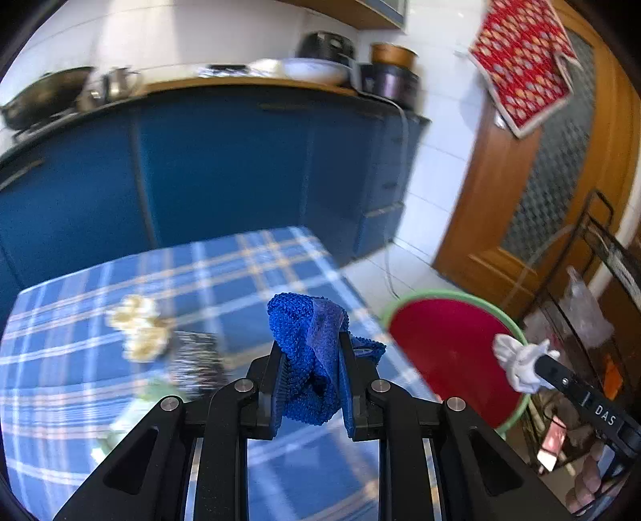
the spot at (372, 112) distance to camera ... 74.0 cm
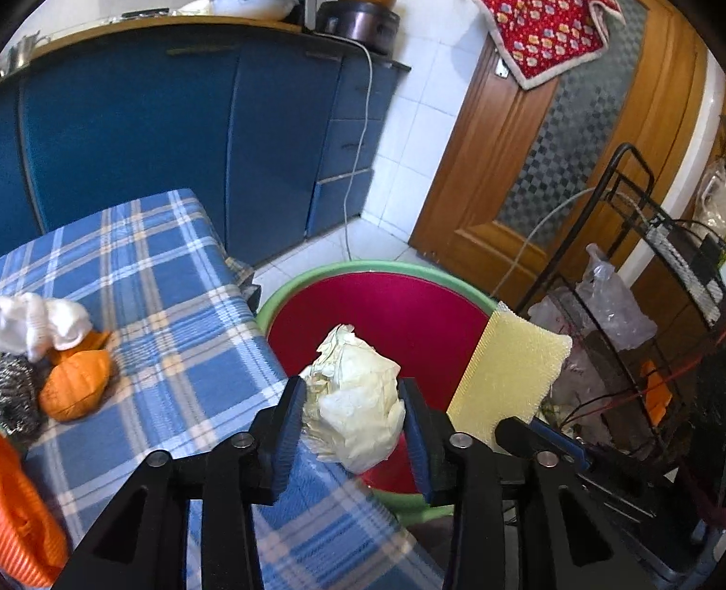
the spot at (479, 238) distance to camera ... 112.5 cm
